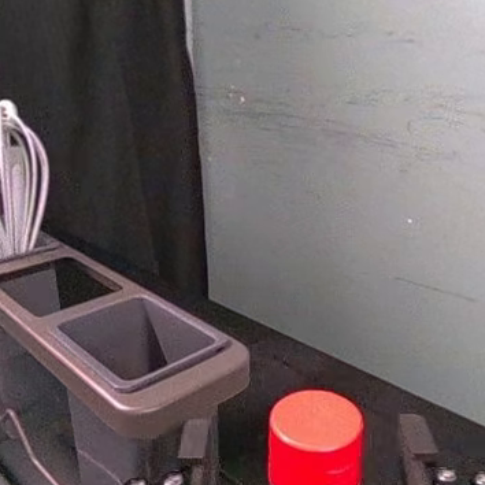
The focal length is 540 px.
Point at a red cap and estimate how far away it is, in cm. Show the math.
Pixel: (317, 450)
Edge pixels: (267, 451), (362, 451)
Size in pixels = 362 - 267 = 95 px
Actual size ≈ 2.9 cm
Depth = focal length · actual size / size in pixels = 540 · 2.9 / 95 = 16.5 cm
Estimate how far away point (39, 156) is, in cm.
30.1
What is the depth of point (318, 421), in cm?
16.4
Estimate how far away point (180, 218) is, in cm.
101.7
